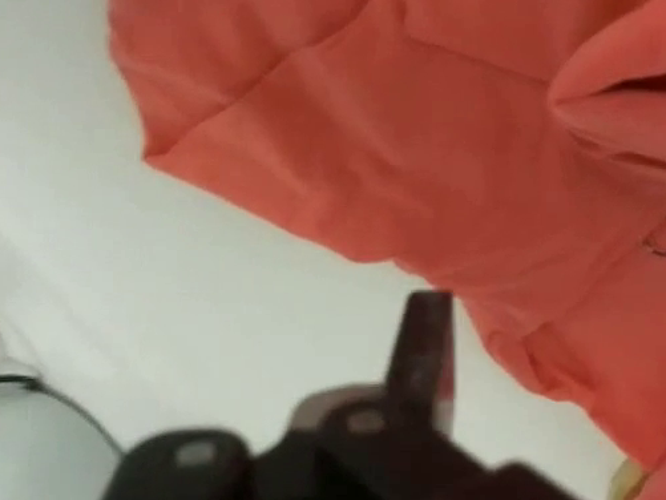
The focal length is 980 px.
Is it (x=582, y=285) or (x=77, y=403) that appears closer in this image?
(x=582, y=285)

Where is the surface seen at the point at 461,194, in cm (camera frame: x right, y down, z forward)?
(4.6, -2.0, 34.6)

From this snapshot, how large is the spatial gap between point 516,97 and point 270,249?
0.466 ft

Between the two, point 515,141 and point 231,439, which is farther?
point 515,141

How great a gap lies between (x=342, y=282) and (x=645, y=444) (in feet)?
0.483

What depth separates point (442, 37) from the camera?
305 mm

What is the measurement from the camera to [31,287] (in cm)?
48.9

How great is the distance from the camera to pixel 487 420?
0.456 metres

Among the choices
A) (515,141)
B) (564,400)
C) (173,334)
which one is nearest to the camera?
(515,141)

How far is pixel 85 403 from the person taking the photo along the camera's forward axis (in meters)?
0.549

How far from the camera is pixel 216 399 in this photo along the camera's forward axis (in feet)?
1.676

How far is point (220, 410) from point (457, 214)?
214 mm

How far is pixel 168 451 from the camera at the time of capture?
113mm

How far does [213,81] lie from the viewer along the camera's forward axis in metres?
0.346

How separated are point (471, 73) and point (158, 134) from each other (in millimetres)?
124

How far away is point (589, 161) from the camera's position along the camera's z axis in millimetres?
320

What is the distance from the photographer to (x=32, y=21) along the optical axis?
1.229ft

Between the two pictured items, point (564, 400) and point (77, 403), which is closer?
point (564, 400)

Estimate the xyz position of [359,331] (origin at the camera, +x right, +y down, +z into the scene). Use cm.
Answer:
(1.3, 3.6, 43.8)

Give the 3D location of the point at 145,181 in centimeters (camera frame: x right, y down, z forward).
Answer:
(-7.3, -2.8, 41.4)

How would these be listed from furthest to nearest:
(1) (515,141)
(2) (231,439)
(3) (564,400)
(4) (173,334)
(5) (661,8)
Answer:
1. (4) (173,334)
2. (3) (564,400)
3. (1) (515,141)
4. (5) (661,8)
5. (2) (231,439)

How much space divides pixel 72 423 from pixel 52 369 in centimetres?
3.0

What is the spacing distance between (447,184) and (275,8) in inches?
3.29
